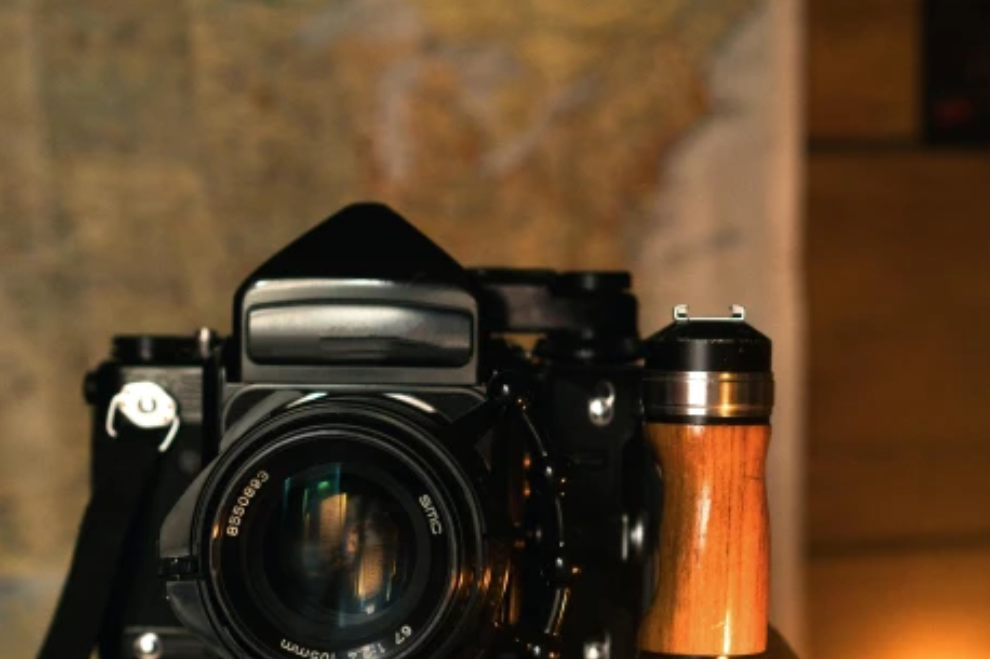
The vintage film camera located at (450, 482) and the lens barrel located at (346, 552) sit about 0.05 meters from each other.
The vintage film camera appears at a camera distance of 0.99 meters.
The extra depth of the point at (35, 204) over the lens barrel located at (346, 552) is 0.38 meters.
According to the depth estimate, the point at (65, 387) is 1.42 meters from the camera.
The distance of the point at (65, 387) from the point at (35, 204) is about 0.08 meters.
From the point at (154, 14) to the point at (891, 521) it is 0.42 meters.
